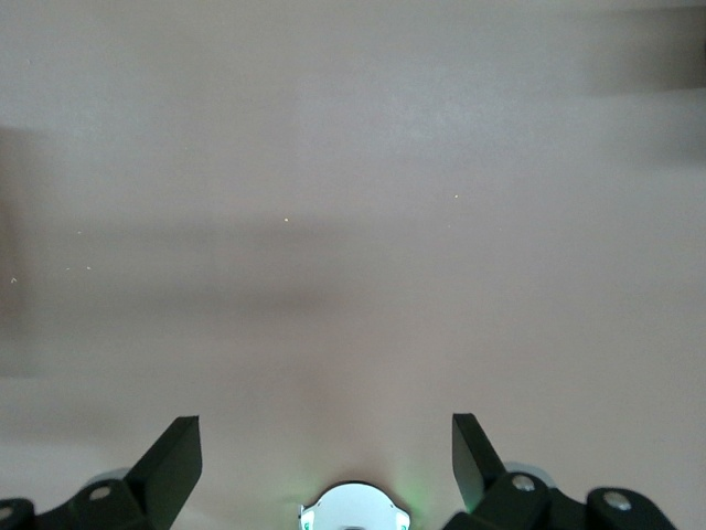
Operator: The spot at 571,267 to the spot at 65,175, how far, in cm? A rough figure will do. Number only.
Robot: 76
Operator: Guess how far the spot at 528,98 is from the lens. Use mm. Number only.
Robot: 578
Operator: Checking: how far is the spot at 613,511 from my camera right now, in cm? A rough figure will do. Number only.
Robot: 9
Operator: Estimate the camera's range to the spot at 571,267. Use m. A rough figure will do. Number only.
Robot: 0.63
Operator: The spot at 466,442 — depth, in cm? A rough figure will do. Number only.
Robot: 13
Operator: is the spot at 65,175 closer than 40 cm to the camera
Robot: no
